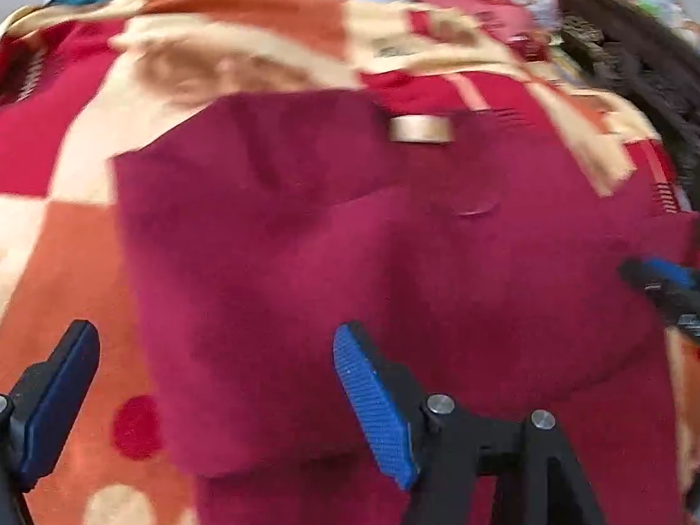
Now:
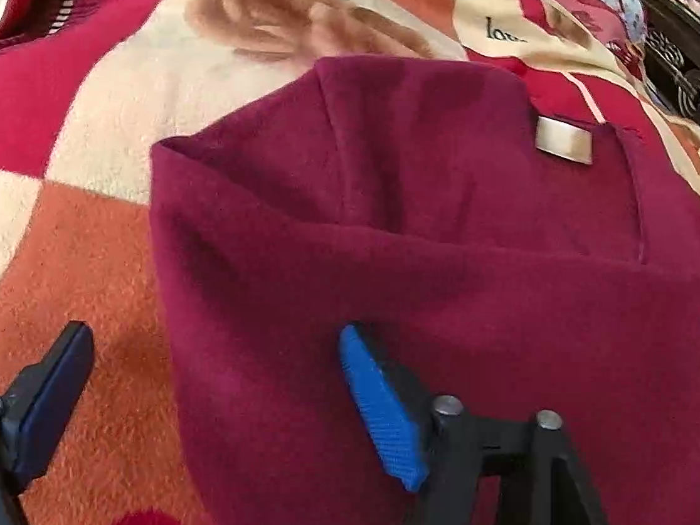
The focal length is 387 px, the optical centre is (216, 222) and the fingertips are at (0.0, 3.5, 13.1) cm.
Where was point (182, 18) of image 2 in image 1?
[129, 80]
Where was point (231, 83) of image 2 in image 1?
[163, 127]
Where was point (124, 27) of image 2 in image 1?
[88, 89]
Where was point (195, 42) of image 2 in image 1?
[139, 99]
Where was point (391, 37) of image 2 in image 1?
[281, 76]
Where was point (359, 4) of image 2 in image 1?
[260, 51]
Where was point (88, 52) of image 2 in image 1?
[65, 111]
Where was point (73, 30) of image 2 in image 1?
[45, 92]
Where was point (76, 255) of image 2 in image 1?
[80, 262]
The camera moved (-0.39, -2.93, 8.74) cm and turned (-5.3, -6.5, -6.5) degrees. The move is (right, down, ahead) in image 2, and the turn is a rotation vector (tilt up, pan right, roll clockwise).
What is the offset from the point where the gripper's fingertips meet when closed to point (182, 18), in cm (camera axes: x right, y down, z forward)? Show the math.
Match in image 1: (129, 80)
Lens distortion: too large to triangulate
Depth ≈ 20.8 cm
Right of the camera ≈ -2.0 cm
Down from the camera ≈ -12.2 cm
Offset = (right, down, depth) - fingertips = (-2.0, -12.2, 20.8) - (0.0, 3.5, 13.1) = (-2.0, -15.7, 7.7) cm
Is that point where the fingertips would close? no
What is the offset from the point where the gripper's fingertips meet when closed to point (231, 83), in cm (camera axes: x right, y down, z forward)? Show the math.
Match in image 1: (163, 127)
Lens distortion: small
With the camera's turn undone = (163, 127) rotated by (5.3, 6.5, 6.5) degrees = (220, 86)
Disparity in x = 220 - 231 = -11 px
Pixels from centre = 220 - 216 = 4 px
Depth = (focal length · move right - pixels from centre · move ahead) / disparity = (387 · (-0.39) - 4 · 8.74) / (-11) = (-150.93 - 34.96) / (-11) = -185.89 / (-11) = 16.9 cm
Right of the camera ≈ 0.7 cm
Down from the camera ≈ -6.4 cm
Offset = (right, down, depth) - fingertips = (0.7, -6.4, 16.9) - (0.0, 3.5, 13.1) = (0.7, -9.9, 3.8) cm
Is that point where the fingertips would close? no
